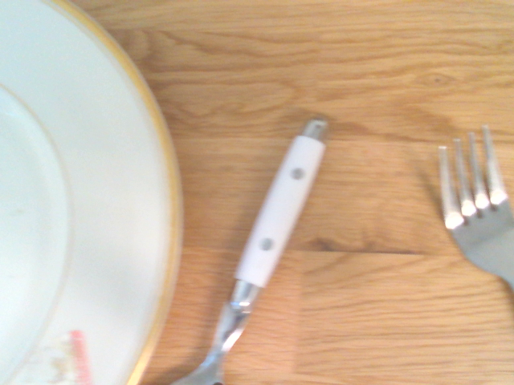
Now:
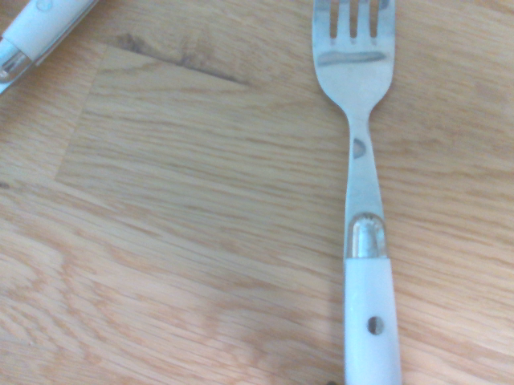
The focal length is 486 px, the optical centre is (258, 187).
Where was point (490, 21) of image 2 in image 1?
out of view
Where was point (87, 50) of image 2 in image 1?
[288, 260]
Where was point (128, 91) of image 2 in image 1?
[330, 283]
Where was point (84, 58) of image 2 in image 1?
[288, 267]
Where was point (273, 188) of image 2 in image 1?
[467, 332]
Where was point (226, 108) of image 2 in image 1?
[411, 277]
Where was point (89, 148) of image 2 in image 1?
[315, 339]
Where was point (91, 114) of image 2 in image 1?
[307, 310]
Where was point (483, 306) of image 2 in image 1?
out of view
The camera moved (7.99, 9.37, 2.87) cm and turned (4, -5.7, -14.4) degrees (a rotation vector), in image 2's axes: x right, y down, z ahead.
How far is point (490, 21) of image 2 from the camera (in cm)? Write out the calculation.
Same point in image 1: out of view, so can't triangulate
Depth by eye ≈ 16.1 cm
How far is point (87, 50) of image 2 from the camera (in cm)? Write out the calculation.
Same point in image 1: (288, 260)
Lens distortion: small
Without the rotation = (288, 260) rotated by (-4, 5.7, 14.4) degrees = (313, 307)
Disparity in y = 307 − 50 = 257 px
Pixels from centre = 307 − 187 = 120 px
Depth = (focal length × move down − pixels from centre × move ahead) ÷ disparity = (486 × 9.37 − 120 × 2.87) ÷ 257 = (4553.82 − 344.4) ÷ 257 = 4209.42 ÷ 257 = 16.4 cm
